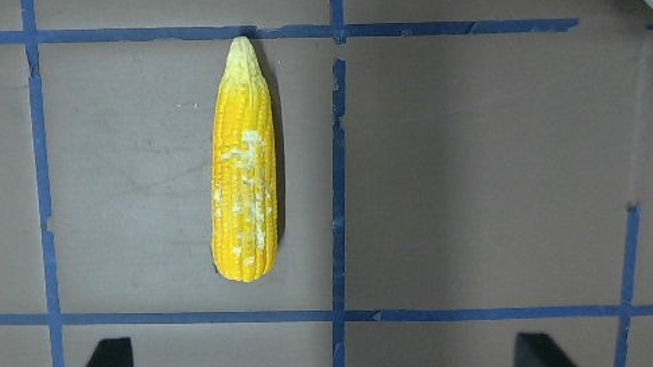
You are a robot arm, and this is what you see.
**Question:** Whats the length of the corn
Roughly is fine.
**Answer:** Roughly 19 cm at its longest.

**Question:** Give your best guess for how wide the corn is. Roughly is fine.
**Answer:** Just about 5 cm.

